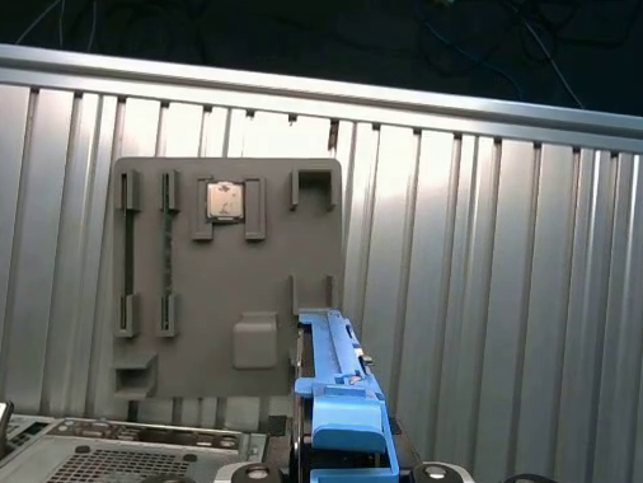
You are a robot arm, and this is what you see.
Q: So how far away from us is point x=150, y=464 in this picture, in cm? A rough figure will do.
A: Approx. 36 centimetres
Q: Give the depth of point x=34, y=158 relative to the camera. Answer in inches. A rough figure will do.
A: Approx. 18 inches
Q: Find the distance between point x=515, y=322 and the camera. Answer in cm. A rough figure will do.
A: Approx. 49 centimetres
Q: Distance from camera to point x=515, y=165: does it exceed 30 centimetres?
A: Yes
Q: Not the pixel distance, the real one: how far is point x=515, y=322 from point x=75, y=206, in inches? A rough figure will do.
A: Approx. 17 inches
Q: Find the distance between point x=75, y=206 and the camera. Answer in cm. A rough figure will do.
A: Approx. 45 centimetres
